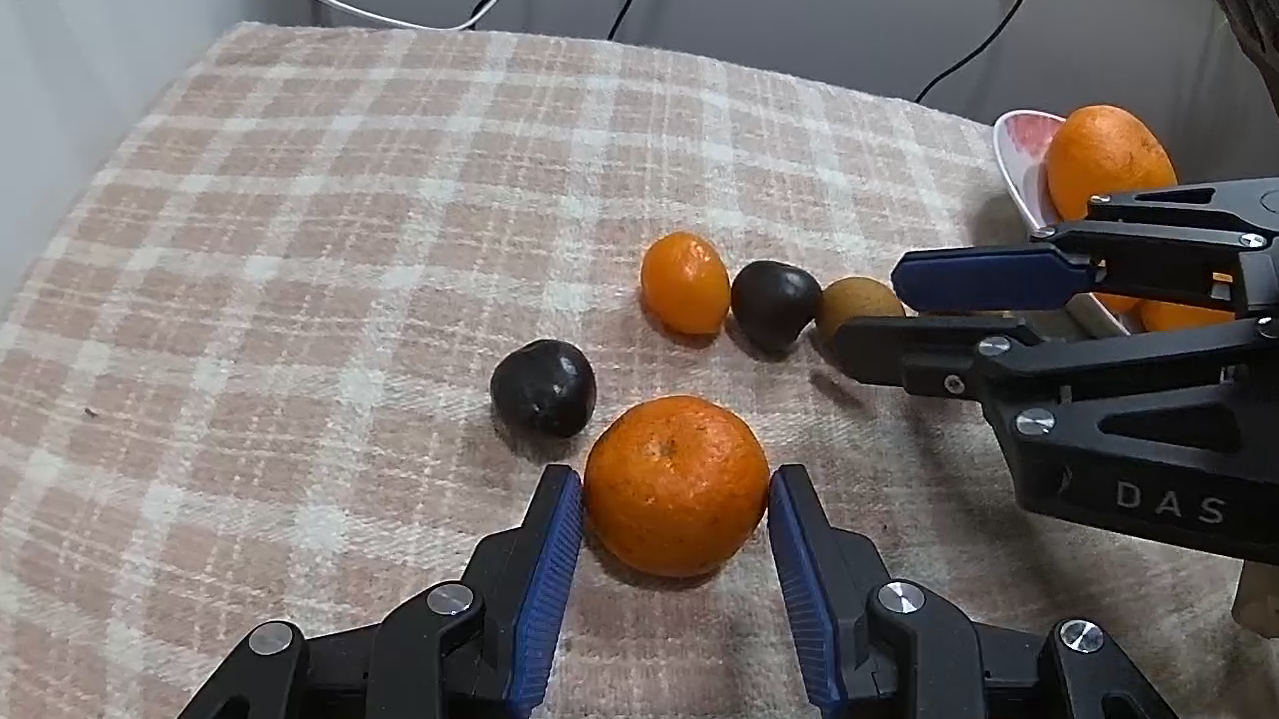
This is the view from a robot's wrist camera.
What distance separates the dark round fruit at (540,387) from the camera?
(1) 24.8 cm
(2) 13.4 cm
2
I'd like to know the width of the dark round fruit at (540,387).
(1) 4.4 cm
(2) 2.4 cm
2
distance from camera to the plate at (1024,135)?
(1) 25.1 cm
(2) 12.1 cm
1
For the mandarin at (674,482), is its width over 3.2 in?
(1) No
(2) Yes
1
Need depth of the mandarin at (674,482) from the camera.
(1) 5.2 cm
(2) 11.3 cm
2
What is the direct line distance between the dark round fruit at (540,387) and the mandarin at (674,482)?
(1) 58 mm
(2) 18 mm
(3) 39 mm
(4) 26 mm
3
